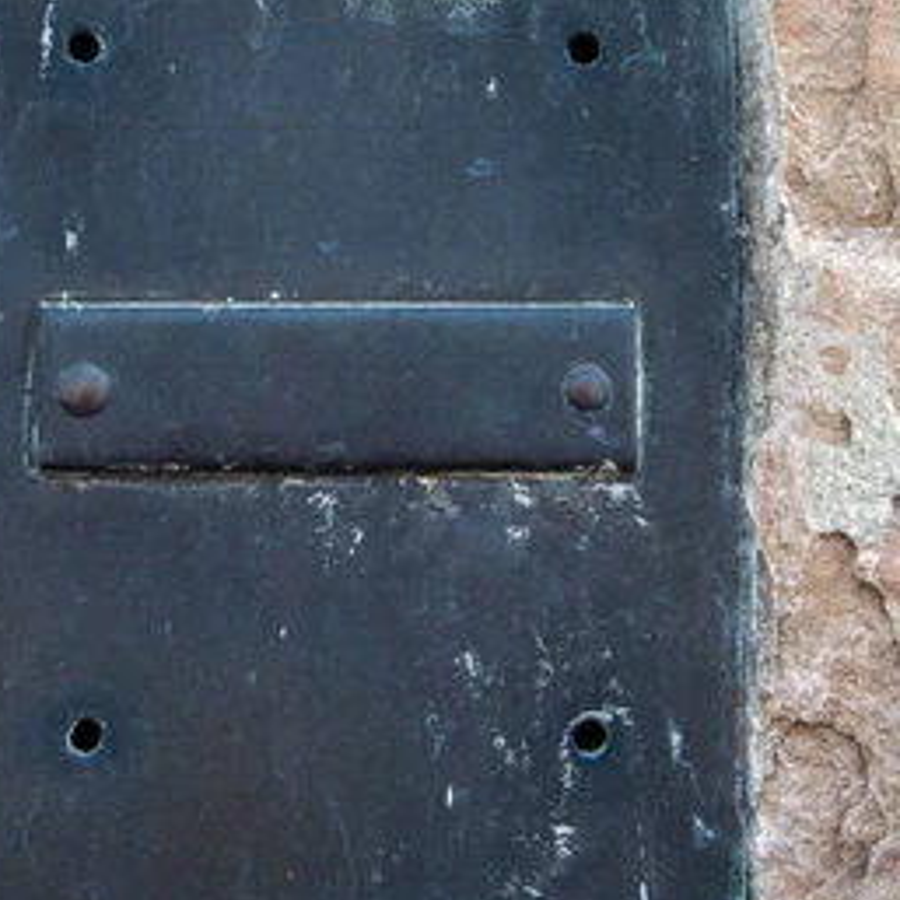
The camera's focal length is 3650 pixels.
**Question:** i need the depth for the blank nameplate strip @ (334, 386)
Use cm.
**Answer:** Depth: 53.0 centimetres.

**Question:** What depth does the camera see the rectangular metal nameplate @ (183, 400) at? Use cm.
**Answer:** Approximately 53.0 centimetres.

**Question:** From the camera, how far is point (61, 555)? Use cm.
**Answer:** Approximately 53.1 centimetres.

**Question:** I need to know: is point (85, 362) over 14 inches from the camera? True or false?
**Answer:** true

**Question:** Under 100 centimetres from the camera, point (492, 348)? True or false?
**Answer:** true

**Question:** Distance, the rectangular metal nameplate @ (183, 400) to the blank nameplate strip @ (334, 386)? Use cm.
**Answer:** 2.2 centimetres

